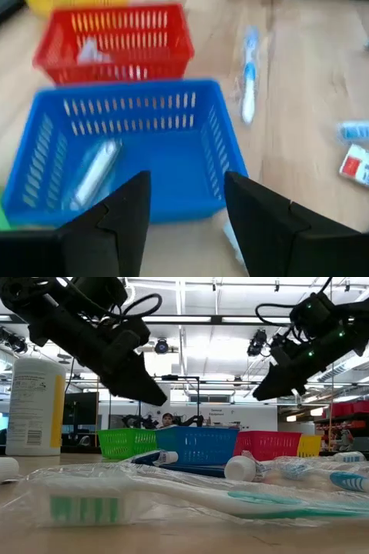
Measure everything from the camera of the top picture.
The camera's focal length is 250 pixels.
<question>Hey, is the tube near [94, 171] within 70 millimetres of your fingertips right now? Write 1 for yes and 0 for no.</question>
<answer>0</answer>
